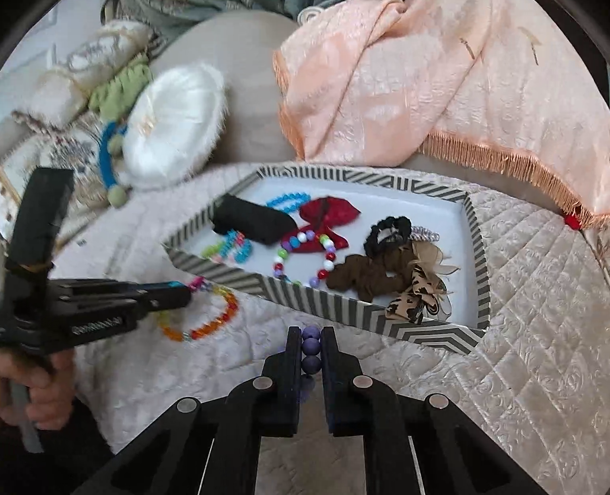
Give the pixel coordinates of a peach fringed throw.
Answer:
[442, 78]

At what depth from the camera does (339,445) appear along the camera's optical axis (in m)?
0.110

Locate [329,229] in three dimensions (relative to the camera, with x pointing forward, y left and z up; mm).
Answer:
(269, -27, 20)

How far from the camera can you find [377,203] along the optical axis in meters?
0.318

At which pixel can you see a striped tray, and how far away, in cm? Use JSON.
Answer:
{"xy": [335, 304], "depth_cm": 17.1}

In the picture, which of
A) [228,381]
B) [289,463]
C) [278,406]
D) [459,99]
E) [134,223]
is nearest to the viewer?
[278,406]

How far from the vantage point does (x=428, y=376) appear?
13.9 cm

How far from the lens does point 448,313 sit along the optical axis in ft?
0.460

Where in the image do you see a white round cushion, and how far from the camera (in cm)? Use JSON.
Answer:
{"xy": [172, 126], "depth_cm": 47.0}

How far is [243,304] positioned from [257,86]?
537mm

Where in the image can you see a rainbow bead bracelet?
[208, 326]

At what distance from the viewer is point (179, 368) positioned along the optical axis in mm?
163

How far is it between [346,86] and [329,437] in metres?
0.521

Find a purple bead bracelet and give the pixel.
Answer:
(311, 344)

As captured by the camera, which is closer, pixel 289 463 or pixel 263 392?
pixel 263 392

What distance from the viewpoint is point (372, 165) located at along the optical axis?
0.444m

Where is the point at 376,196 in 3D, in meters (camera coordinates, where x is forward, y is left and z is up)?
(0.331, -0.100, 0.073)

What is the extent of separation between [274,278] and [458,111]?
1.342 feet

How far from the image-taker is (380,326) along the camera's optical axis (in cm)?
16.4

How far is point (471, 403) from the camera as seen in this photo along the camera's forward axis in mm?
113

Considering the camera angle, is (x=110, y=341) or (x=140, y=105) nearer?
(x=110, y=341)

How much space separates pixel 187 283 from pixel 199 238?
0.075 m
